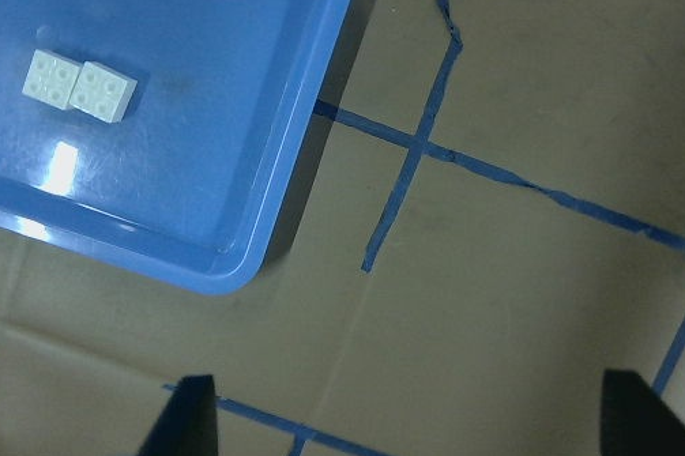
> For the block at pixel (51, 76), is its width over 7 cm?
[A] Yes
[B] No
B
